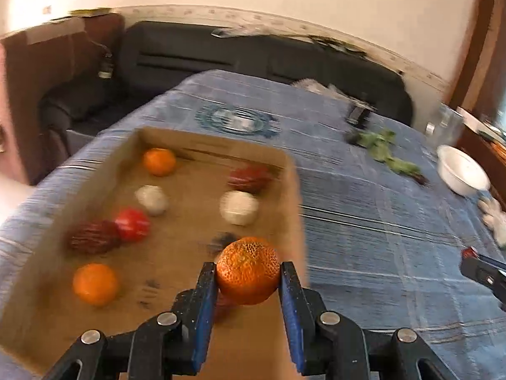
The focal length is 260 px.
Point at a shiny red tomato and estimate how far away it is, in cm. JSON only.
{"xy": [132, 223], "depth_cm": 20.2}
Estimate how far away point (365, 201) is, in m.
0.338
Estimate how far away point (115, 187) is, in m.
0.263
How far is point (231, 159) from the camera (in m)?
0.325
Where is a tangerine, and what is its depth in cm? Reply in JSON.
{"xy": [248, 265], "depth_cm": 10.8}
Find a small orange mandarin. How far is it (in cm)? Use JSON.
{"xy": [158, 161], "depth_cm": 27.9}
